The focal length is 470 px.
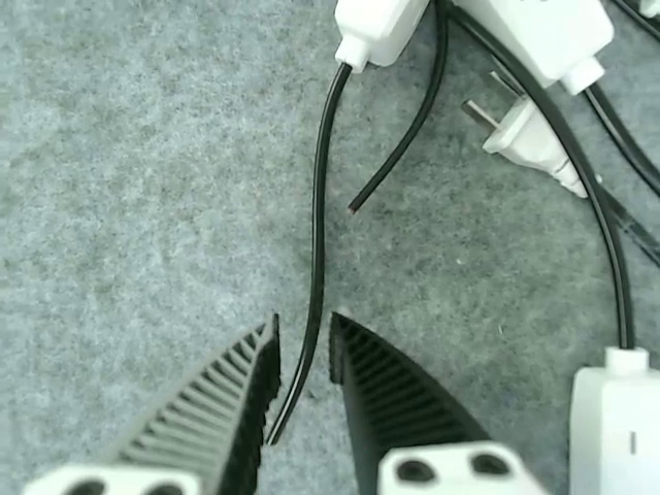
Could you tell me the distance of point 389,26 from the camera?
130 mm

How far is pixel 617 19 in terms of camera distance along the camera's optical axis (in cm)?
15.1

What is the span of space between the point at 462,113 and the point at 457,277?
0.173ft

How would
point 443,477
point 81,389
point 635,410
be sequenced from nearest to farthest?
point 443,477
point 635,410
point 81,389

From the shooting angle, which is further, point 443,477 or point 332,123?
point 332,123

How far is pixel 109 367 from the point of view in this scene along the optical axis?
151 mm

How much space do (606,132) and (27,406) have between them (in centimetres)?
20.6

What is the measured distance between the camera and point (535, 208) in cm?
15.2

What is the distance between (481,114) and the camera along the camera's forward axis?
0.485 ft

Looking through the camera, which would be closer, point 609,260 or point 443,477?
point 443,477

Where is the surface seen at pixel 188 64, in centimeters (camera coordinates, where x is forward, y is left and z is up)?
(15.4, 4.3, 5.8)

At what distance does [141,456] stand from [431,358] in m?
0.10

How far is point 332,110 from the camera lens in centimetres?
14.7

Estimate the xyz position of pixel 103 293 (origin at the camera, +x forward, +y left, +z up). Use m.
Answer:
(0.152, 0.070, -0.017)

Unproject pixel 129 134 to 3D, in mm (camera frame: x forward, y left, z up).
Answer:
(153, 62, 35)

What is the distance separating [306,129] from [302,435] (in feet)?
0.32

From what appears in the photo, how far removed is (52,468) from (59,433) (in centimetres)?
1.2

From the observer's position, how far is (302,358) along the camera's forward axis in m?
0.15

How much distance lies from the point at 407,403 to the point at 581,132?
0.11 meters

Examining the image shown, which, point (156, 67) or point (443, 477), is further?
point (156, 67)

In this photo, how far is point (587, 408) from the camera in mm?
140

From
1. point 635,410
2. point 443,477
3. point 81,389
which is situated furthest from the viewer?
point 81,389

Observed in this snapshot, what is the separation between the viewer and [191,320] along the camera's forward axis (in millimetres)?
152
